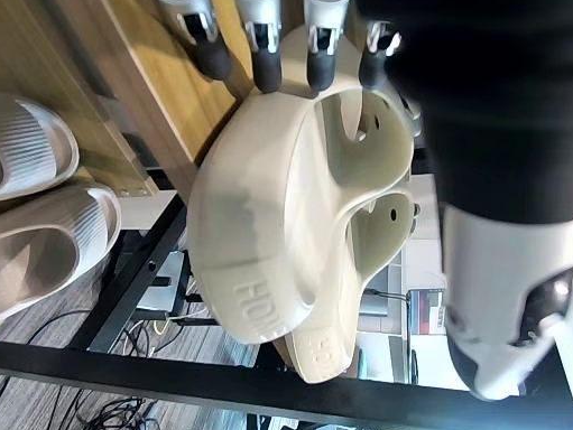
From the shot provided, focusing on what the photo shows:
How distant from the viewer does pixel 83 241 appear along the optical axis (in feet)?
1.39

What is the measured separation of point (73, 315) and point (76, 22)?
93.7 cm

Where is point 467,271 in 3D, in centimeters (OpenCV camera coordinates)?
(4.5, 1.4, 8.5)

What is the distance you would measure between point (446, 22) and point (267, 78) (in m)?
0.12

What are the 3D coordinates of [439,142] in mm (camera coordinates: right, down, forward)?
(31, -15, 70)

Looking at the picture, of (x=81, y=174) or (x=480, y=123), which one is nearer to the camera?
(x=480, y=123)

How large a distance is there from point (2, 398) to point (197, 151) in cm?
92.9

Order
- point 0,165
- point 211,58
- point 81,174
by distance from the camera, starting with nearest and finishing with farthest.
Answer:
point 211,58 < point 0,165 < point 81,174

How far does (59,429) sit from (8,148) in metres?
0.86

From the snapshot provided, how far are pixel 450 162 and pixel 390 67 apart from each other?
0.02 m

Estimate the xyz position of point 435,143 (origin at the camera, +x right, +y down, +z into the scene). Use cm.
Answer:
(3.1, -1.5, 7.1)

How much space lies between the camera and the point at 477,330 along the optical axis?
0.310 feet

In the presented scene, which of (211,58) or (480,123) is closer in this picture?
(480,123)

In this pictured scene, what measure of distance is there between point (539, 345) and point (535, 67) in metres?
0.07

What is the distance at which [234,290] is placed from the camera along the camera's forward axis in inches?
6.03

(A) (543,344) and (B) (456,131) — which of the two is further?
(A) (543,344)

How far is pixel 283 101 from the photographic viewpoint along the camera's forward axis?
17.6cm

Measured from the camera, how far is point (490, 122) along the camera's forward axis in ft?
0.20

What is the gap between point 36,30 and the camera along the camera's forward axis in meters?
0.41

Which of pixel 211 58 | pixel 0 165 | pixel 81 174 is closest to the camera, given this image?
pixel 211 58

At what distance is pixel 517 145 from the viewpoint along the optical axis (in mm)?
61

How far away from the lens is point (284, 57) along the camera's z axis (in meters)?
0.20

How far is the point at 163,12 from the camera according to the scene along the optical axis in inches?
5.05
